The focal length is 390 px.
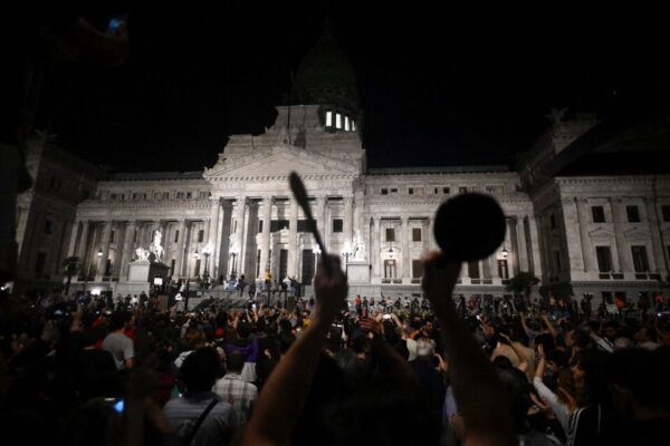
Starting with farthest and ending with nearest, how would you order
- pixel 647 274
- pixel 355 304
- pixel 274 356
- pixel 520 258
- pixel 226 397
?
pixel 520 258 > pixel 647 274 > pixel 355 304 > pixel 274 356 > pixel 226 397

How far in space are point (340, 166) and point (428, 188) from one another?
1424 cm

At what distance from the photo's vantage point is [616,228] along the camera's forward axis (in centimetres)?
3553

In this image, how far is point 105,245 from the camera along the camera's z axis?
4841cm

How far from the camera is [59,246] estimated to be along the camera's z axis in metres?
46.5

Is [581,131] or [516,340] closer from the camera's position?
[516,340]

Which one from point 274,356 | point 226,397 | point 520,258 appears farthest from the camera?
point 520,258

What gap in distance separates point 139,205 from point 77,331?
157ft

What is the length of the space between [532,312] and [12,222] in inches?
900

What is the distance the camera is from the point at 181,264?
46.5 meters

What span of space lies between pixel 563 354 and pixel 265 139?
45.5m

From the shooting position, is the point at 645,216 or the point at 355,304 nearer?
the point at 355,304

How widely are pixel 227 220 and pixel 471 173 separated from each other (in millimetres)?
29489

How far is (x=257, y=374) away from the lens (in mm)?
6793

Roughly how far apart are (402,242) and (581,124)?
21.4 metres

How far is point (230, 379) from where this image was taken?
479cm

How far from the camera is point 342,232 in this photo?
4131cm

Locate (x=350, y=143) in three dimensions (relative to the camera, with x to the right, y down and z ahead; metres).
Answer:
(1.78, -9.44, 45.72)

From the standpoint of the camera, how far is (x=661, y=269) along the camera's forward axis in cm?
3372

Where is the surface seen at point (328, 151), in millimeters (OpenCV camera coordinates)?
(-719, -8431, 45281)

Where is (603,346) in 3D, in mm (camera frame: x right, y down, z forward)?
(4930, 2265, 7102)

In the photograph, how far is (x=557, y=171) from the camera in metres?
5.92

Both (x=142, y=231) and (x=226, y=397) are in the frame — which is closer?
(x=226, y=397)
